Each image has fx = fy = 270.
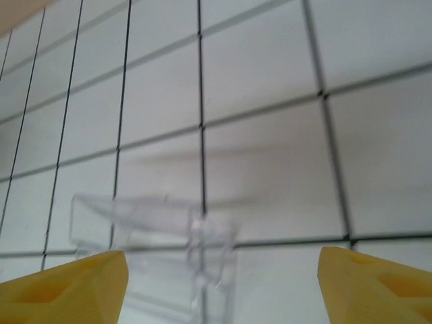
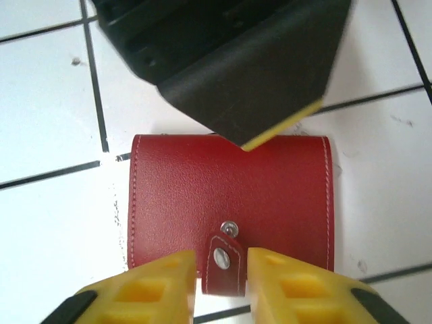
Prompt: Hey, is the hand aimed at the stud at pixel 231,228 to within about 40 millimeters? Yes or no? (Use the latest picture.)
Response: Yes.

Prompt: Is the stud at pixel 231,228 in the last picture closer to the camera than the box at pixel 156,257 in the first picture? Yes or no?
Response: Yes.

